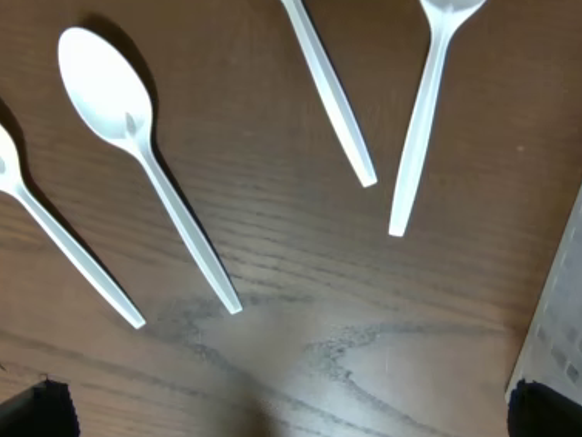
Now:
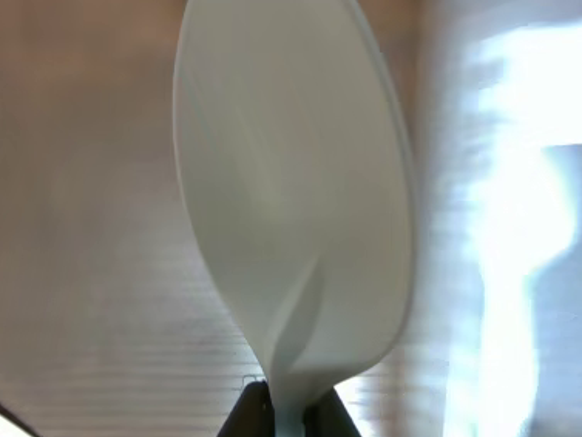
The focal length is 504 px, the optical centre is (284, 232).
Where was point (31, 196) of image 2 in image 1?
[288, 34]
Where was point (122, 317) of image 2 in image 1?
[323, 157]
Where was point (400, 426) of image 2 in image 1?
[525, 323]
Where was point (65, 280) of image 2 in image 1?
[289, 113]
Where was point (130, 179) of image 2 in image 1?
[371, 38]
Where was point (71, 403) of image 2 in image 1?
[253, 227]
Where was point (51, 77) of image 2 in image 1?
out of view
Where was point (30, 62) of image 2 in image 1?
out of view
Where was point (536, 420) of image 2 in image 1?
out of view
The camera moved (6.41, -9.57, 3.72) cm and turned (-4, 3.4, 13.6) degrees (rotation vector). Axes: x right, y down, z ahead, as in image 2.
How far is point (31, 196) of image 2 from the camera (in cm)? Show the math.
In image 1: (288, 34)
Lens distortion: small
With the camera's turn undone = (288, 34) rotated by (4, -3.4, -13.6) degrees = (205, 0)
Disparity in y = 0 - 196 = -196 px
Pixels from centre = 0 - 232 = -232 px
Depth = (focal length * move down - pixels from centre * move ahead) / disparity = (504 * (-9.57) - (-232) * 3.72) / (-196) = (-4823.28 - (-863.04)) / (-196) = -3960.24 / (-196) = 20.2 cm
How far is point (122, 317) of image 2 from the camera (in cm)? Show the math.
In image 1: (323, 157)
Lens distortion: small
With the camera's turn undone = (323, 157) rotated by (4, -3.4, -13.6) degrees = (270, 117)
Disparity in y = 117 - 317 = -200 px
Pixels from centre = 117 - 232 = -115 px
Depth = (focal length * move down - pixels from centre * move ahead) / disparity = (504 * (-9.57) - (-115) * 3.72) / (-200) = (-4823.28 - (-427.8)) / (-200) = -4395.48 / (-200) = 22.0 cm
